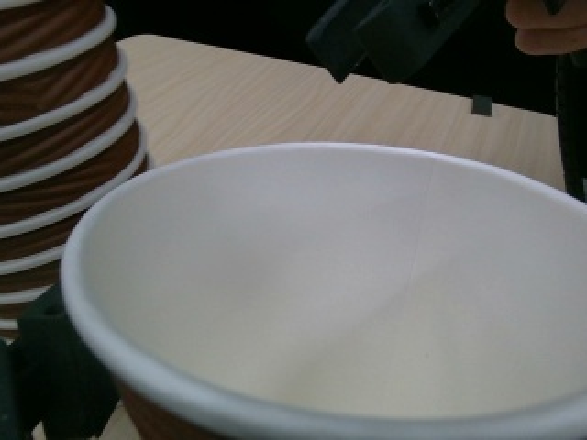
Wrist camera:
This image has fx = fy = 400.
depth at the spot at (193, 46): 578 mm
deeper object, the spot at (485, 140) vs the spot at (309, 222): the spot at (485, 140)
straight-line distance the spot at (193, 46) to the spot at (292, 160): 554 mm
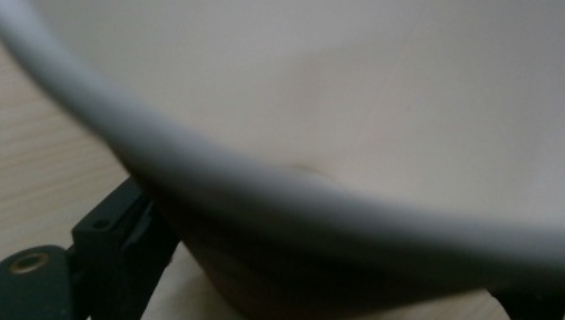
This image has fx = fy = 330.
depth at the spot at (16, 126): 144 mm
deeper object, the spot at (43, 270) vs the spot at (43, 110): the spot at (43, 110)
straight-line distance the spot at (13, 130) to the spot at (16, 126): 2 mm
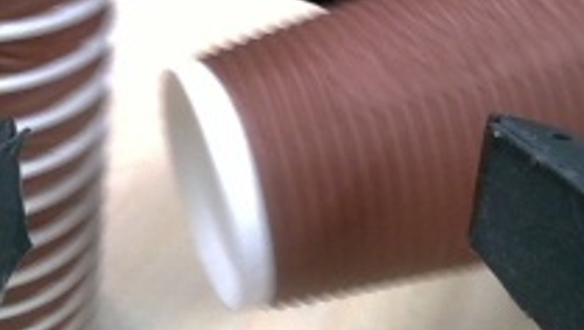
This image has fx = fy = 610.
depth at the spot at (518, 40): 135 mm
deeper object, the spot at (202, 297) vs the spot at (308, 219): the spot at (202, 297)
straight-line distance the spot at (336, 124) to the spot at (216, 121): 25 mm
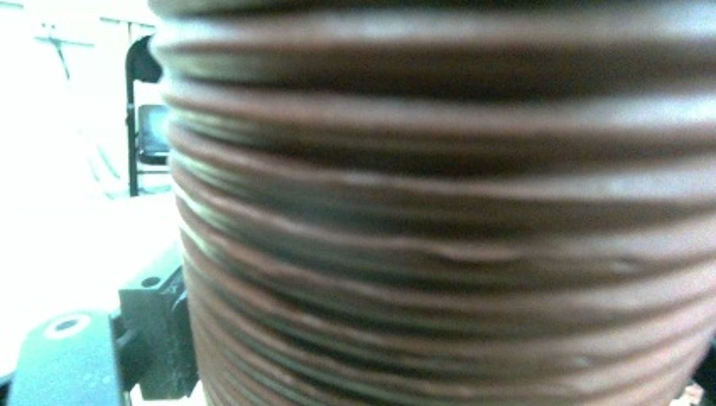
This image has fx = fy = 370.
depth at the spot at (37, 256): 356 mm
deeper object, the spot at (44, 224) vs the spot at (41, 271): the spot at (44, 224)
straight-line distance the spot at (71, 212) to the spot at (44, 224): 31 mm
